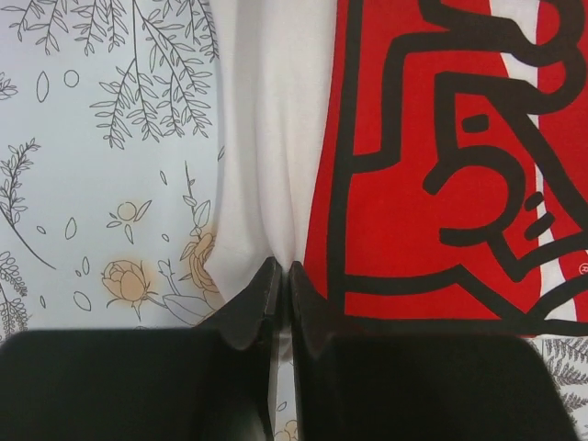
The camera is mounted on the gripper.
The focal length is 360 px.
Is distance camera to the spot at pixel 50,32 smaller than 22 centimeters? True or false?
True
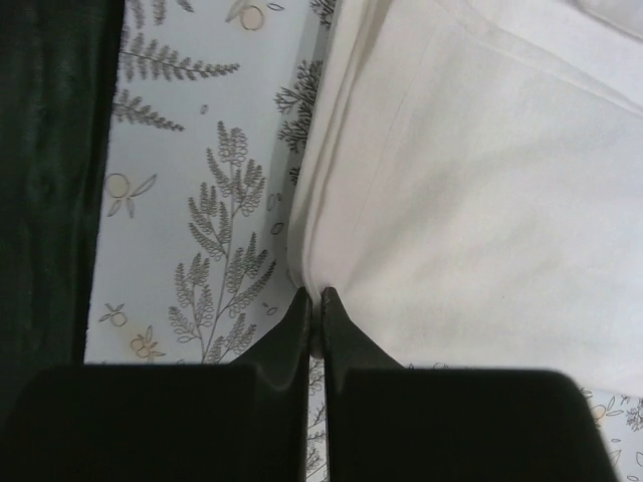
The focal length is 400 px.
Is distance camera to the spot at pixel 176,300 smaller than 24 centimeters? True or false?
True
